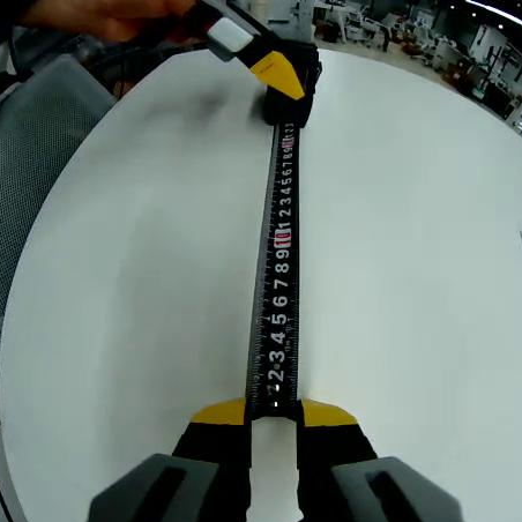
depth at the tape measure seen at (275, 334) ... 13 cm
